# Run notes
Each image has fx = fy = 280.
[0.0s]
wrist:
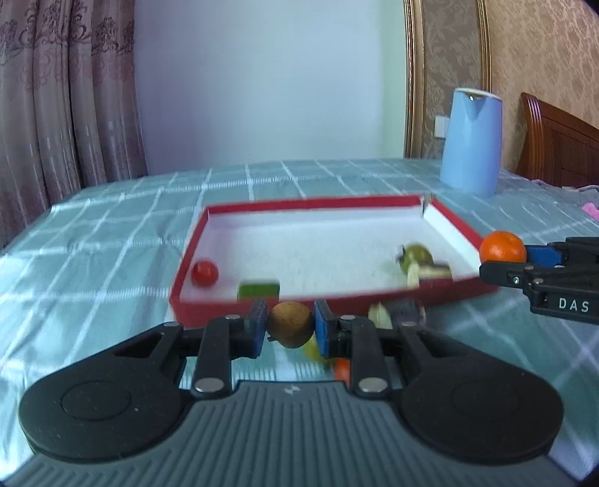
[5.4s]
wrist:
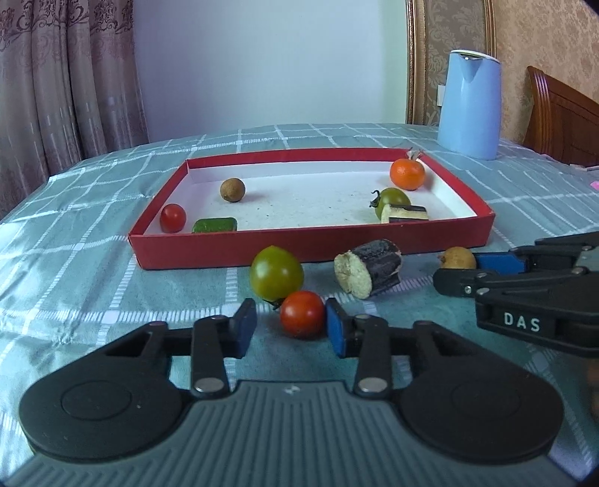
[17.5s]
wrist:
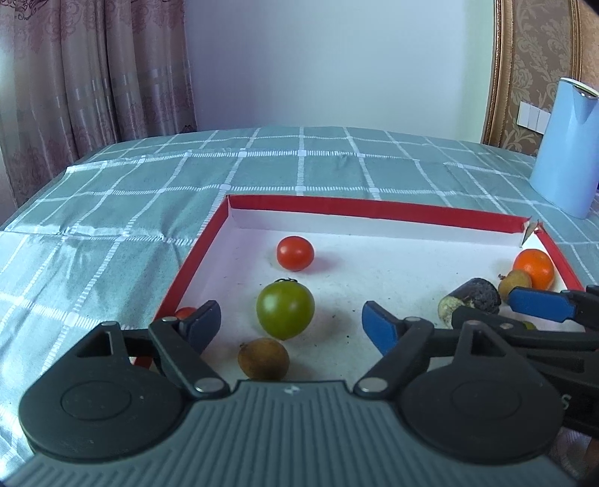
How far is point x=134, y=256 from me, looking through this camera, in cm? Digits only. 22.9
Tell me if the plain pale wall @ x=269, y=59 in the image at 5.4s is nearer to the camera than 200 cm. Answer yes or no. yes
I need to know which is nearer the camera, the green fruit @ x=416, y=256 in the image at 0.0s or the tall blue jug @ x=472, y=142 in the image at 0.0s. green fruit
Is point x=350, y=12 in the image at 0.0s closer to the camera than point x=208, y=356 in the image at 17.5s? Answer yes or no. no
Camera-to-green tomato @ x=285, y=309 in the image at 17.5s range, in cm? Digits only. 15.2
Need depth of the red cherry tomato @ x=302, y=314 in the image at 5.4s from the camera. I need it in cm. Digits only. 14.6
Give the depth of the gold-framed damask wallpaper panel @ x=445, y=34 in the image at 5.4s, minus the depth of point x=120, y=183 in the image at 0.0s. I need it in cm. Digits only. 13.8
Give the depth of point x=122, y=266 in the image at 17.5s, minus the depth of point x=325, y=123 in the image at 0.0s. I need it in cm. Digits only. -90.6
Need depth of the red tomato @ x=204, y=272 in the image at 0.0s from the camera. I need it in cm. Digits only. 25.0
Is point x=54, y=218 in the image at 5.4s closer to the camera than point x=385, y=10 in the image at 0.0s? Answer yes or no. yes
